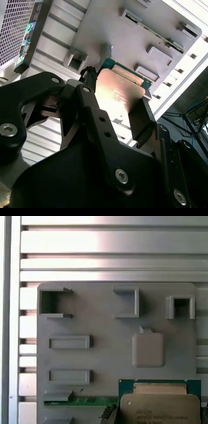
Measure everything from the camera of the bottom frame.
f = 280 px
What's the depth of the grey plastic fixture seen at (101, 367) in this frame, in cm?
39.3
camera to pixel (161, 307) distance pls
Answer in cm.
38.1
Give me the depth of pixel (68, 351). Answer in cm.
39.7
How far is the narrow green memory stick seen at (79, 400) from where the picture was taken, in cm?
38.1
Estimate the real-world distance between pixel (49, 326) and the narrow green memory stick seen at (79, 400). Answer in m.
0.108
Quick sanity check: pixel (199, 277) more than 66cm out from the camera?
no
